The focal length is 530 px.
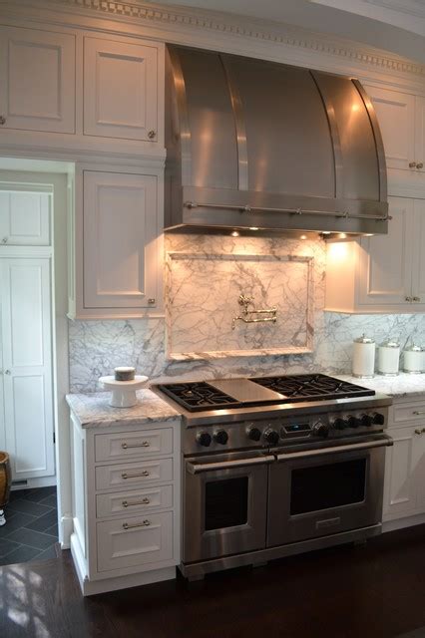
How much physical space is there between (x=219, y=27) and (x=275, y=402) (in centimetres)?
216

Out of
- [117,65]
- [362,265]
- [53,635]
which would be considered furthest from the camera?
[362,265]

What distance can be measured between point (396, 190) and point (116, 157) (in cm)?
191

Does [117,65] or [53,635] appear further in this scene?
[117,65]

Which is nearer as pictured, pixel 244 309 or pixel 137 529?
pixel 137 529

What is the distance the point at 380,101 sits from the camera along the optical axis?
3527mm

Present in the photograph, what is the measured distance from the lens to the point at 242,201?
9.29ft

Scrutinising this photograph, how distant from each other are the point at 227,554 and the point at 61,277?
183cm

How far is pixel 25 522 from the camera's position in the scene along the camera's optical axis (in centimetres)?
376

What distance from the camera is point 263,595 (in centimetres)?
274

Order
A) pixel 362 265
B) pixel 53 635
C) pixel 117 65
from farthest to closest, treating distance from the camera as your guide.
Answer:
1. pixel 362 265
2. pixel 117 65
3. pixel 53 635

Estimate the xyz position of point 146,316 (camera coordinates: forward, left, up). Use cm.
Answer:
(297, 37, 1)

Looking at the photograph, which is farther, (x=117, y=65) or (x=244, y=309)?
(x=244, y=309)

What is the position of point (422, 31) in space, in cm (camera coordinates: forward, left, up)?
(263, -105, 144)

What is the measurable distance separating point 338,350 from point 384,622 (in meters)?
1.81

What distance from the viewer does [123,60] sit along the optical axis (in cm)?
285

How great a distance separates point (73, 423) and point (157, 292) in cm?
90

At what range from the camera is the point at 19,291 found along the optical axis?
4.11m

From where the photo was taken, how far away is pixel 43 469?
4309 mm

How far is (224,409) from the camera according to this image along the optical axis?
2793mm

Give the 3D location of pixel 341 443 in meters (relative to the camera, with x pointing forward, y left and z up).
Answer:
(3.07, -0.75, -0.72)

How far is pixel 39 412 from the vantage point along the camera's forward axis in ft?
13.9

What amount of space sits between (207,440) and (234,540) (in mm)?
606
